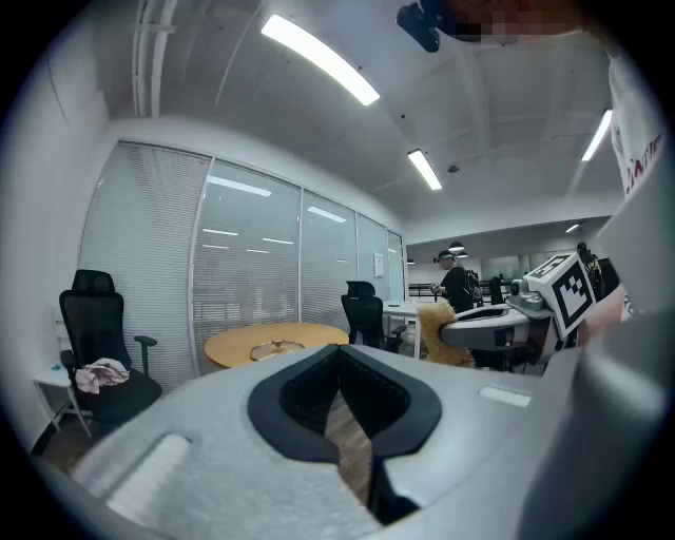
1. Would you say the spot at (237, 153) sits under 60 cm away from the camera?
No.
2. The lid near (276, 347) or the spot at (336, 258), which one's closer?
The lid near (276, 347).
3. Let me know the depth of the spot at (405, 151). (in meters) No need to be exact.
2.54 m.
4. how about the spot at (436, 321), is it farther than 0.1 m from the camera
Yes.
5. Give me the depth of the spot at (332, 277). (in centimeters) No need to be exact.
226 cm.
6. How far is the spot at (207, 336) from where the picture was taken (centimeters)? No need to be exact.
115 cm.
